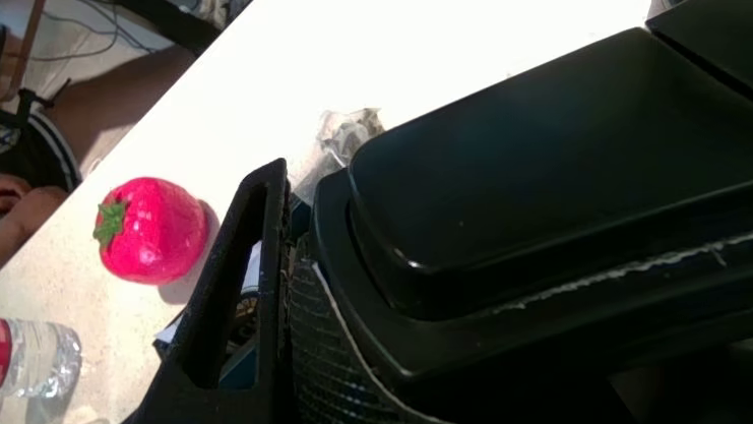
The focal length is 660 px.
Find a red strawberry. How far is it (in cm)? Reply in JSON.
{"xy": [150, 230], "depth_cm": 44.4}
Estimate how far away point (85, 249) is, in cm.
59.7
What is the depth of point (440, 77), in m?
0.376
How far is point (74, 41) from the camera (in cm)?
141.4
